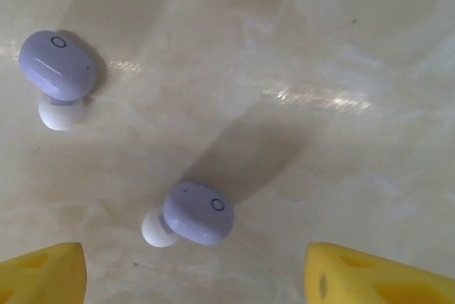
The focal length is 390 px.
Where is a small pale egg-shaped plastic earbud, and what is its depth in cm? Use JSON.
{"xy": [196, 214], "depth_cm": 11.3}
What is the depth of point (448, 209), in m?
0.12
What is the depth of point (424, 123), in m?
0.12
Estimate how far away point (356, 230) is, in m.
0.12
